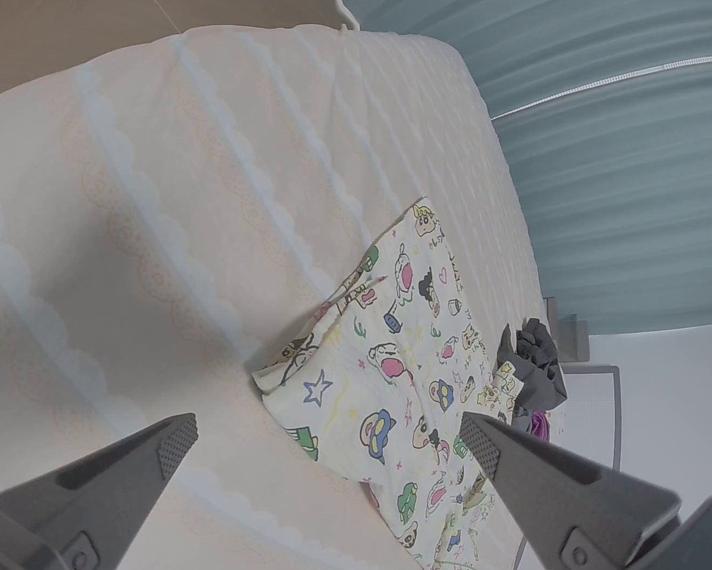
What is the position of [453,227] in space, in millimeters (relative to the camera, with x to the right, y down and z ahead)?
(159, -92, 444)

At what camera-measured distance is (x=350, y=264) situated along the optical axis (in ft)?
0.802

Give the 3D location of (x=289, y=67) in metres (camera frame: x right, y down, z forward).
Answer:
(-0.058, -0.205, 0.219)

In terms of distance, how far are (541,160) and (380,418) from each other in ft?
5.100

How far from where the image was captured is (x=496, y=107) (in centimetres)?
115.0

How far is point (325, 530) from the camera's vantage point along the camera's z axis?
18.2 centimetres

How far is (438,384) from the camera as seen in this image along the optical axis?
0.339m

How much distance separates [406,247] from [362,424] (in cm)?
19.6

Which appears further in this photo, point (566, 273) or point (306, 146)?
point (566, 273)

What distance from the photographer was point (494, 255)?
63.0 centimetres

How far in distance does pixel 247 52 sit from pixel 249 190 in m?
0.135

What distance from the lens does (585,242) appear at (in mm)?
1390

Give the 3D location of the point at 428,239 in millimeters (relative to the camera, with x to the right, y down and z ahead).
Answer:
(95, -59, 364)

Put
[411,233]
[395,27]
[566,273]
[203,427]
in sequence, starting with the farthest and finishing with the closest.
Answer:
[566,273] > [395,27] > [411,233] > [203,427]

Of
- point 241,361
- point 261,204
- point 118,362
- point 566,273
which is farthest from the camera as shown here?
point 566,273

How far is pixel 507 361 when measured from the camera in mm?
542

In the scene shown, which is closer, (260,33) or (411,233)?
(260,33)

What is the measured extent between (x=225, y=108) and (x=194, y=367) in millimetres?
174

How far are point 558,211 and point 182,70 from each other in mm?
1759

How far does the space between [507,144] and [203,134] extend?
1.535m

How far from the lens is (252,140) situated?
0.181 metres

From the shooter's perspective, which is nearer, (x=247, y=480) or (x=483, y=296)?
(x=247, y=480)

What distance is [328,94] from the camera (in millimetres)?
253
